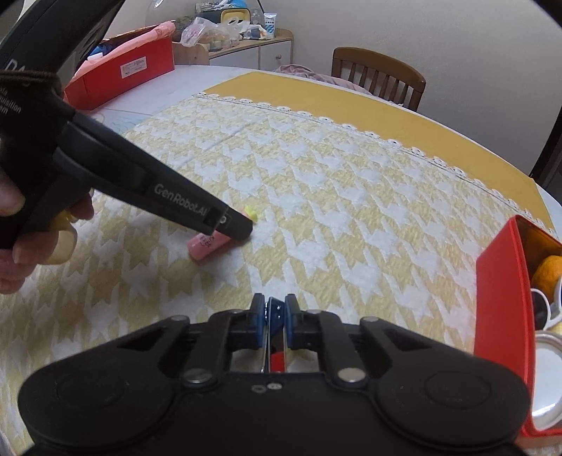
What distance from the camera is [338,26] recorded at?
32.74 inches

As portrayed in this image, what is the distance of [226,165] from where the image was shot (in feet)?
0.897

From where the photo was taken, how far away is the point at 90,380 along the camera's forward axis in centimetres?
4.5

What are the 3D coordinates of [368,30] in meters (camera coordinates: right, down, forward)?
(0.392, -0.885, 0.786)

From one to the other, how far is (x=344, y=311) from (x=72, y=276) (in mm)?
224

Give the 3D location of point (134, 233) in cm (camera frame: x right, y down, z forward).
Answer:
(-12.5, -0.5, 20.8)

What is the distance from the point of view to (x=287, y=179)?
0.260 metres

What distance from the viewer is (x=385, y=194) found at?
253mm

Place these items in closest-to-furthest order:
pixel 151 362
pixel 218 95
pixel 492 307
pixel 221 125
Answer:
pixel 151 362, pixel 492 307, pixel 221 125, pixel 218 95

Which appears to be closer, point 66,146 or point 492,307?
point 66,146

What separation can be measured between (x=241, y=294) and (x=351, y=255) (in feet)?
0.299

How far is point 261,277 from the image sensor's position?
0.187 metres

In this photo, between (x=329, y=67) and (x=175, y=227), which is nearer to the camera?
(x=175, y=227)

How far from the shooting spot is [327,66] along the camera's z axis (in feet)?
3.283

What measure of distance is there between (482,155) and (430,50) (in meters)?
0.773

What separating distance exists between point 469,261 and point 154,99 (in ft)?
1.885

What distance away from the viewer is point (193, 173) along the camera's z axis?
0.263 metres

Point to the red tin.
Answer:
(499,302)
